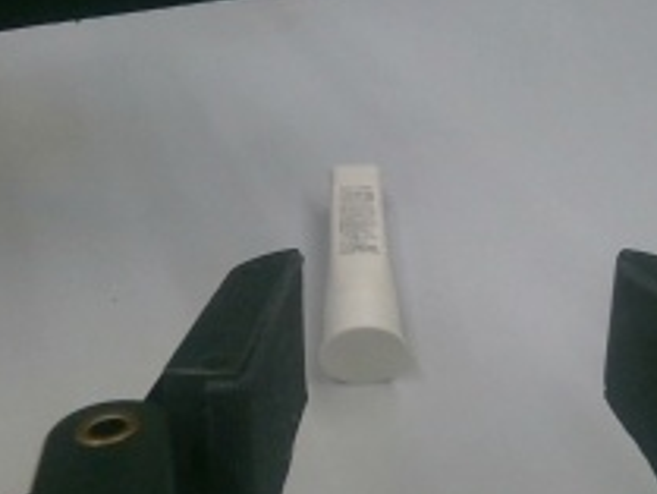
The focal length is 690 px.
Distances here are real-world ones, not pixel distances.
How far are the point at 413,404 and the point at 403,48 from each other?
0.754 feet

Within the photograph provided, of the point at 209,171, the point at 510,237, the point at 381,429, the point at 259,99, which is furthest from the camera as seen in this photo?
the point at 259,99

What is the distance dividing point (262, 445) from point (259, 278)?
0.080 ft

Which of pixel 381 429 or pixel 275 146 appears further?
pixel 275 146

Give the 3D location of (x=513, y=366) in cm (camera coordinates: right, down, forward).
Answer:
(6.1, 3.9, 21.7)

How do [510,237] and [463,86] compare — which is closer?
[510,237]

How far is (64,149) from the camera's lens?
310 millimetres

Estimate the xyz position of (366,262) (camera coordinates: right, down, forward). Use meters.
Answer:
(0.013, 0.005, 0.222)

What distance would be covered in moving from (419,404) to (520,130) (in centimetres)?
16.2

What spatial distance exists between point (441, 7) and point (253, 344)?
378 mm

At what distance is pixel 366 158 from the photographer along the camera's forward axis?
11.88 inches

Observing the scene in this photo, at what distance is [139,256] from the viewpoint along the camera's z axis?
0.851 feet

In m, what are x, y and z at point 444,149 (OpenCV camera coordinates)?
(0.053, -0.044, 0.306)

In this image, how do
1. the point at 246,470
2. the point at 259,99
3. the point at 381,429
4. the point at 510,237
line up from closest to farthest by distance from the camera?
1. the point at 246,470
2. the point at 381,429
3. the point at 510,237
4. the point at 259,99

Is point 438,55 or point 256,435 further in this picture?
point 438,55

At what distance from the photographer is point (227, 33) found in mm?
388

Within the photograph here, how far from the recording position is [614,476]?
0.616ft

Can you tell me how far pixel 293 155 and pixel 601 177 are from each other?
13.5cm

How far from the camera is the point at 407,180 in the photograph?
0.289m

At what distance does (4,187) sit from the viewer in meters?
0.291

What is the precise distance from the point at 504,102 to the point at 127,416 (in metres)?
0.299

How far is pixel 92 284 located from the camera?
24.9 cm

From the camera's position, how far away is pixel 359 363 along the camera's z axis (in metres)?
0.208
